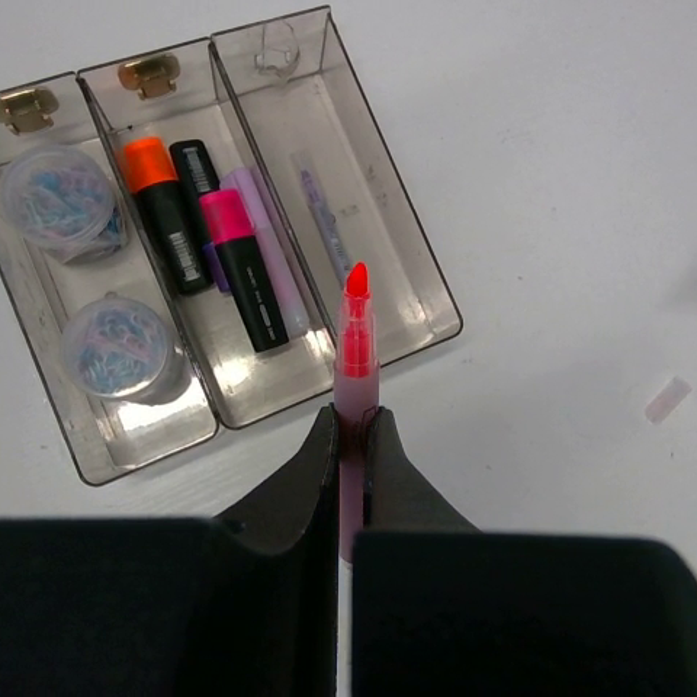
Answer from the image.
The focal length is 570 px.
Q: If the photo were flipped vertically, which side would the cap @ (147, 163) be on, right or left? Answer in JSON.
A: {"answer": "left"}
Q: Suppose a fan blew on the cap @ (147, 163) from the side that faces the centre of the picture. Which way would it get pushed, left or right? Answer in JSON.
A: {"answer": "left"}
